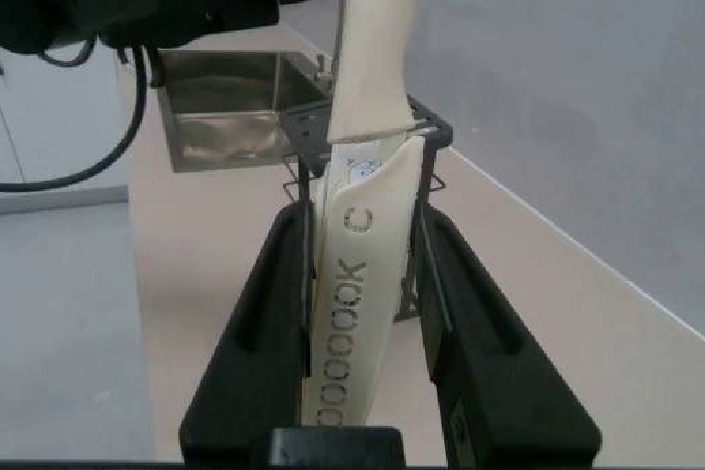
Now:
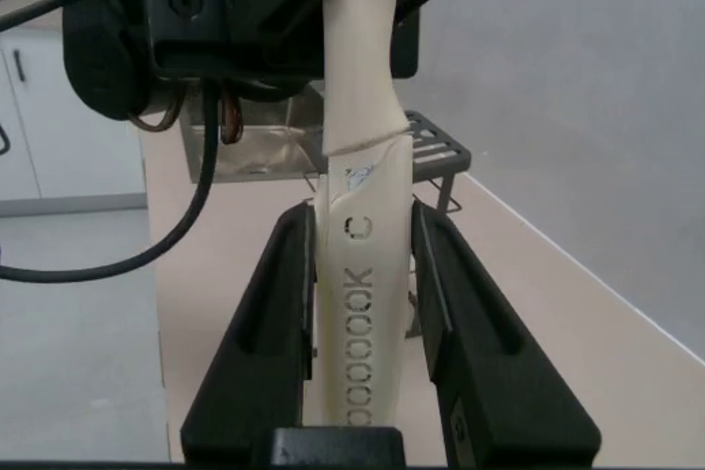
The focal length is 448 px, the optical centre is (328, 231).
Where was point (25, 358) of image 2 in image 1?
[11, 359]
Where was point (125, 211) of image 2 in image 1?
[107, 205]
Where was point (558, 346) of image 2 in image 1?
[548, 326]
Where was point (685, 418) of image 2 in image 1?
[673, 392]
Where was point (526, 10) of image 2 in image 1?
out of view
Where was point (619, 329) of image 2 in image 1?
[608, 306]
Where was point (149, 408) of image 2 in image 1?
[140, 403]
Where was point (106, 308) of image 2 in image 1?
[94, 305]
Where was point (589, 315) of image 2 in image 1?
[578, 294]
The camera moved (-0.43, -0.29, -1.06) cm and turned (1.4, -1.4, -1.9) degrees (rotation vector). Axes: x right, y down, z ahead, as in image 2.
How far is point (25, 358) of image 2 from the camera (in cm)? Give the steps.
Same point in image 1: (11, 359)
Lens distortion: small
Without the rotation = (11, 359) rotated by (-1.4, 1.4, 1.9) degrees = (21, 358)
Parallax in x = 21 - 25 = -4 px, too small to triangulate
Depth ≈ 133.9 cm
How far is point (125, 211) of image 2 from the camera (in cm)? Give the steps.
Same point in image 1: (107, 205)
Lens distortion: small
Without the rotation = (107, 205) rotated by (-1.4, 1.4, 1.9) degrees = (122, 209)
Parallax in x = 122 - 125 = -3 px, too small to triangulate
Depth ≈ 202.4 cm
